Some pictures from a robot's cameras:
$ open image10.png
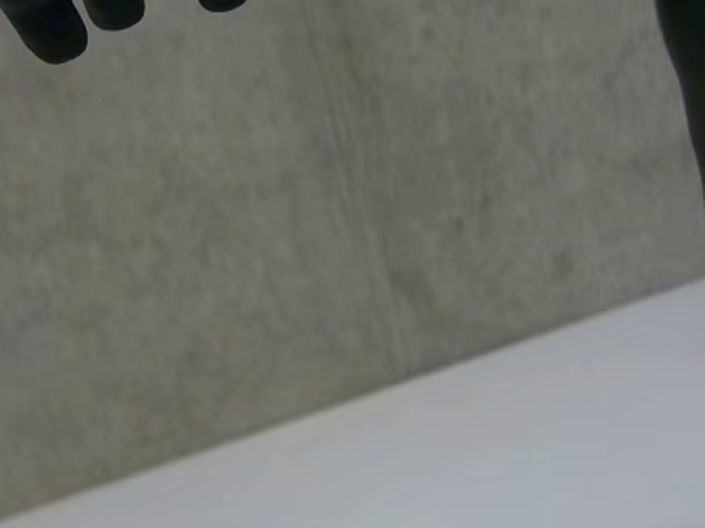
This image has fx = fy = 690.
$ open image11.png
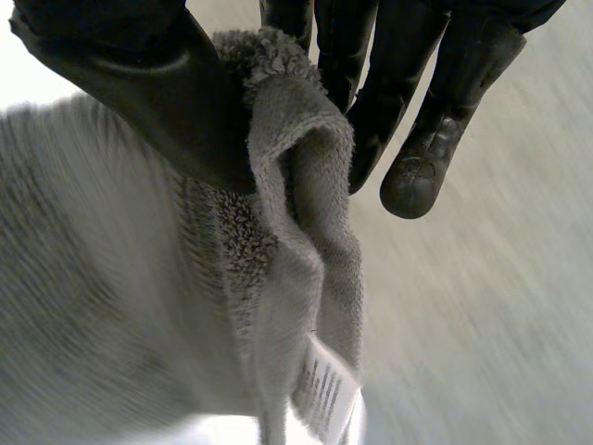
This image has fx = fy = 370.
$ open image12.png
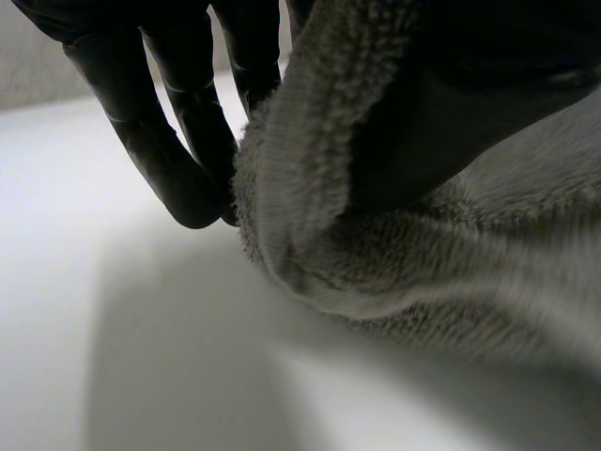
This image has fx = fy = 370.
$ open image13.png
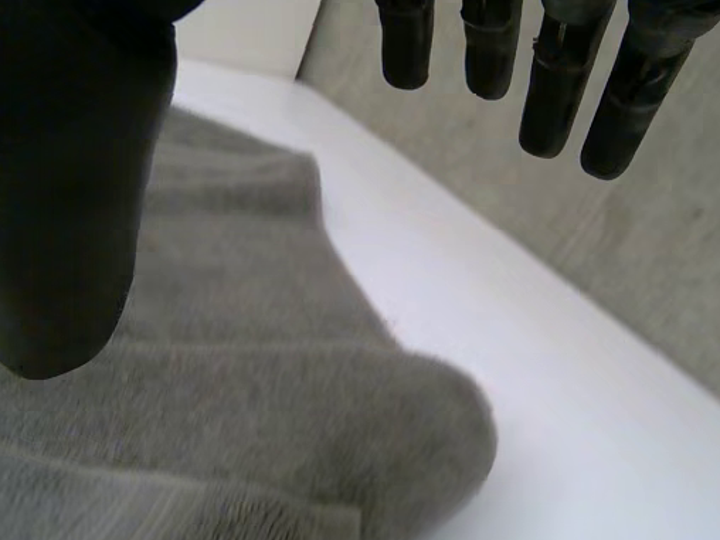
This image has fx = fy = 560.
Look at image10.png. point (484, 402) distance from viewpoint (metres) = 0.673
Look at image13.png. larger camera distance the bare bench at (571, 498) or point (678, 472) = point (678, 472)
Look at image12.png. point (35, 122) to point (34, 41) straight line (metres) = 0.134
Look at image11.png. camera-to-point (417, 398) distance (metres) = 0.581
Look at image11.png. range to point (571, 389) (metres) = 0.514
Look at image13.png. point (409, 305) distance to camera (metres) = 0.496
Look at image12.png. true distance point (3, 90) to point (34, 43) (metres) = 0.081
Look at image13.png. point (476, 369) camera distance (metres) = 0.453
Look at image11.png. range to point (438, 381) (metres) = 0.568
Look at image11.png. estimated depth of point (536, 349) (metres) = 0.521
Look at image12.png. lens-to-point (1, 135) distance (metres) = 0.440
